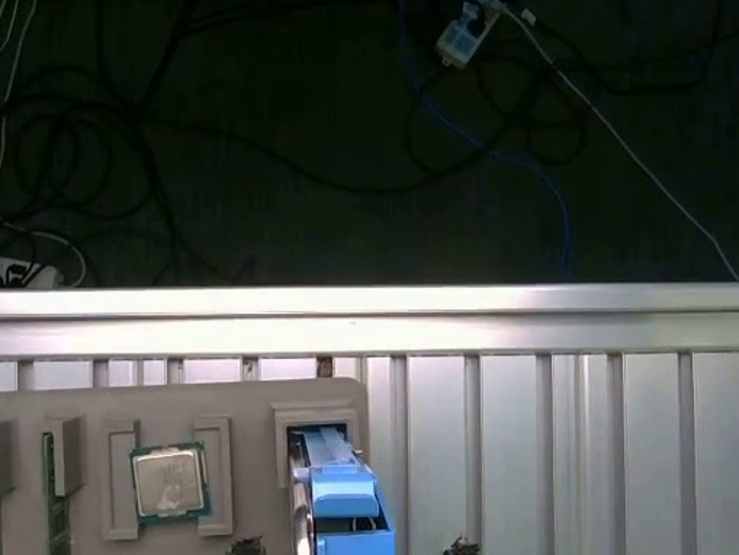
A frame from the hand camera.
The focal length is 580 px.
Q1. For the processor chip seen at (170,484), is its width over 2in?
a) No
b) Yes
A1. a

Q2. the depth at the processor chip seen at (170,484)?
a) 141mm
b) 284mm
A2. b

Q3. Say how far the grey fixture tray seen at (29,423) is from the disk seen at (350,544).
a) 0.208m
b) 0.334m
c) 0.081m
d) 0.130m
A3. a

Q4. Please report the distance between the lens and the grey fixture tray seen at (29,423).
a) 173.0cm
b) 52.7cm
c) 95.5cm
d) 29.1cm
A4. d

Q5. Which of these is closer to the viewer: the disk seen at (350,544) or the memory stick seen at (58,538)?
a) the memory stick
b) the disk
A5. b

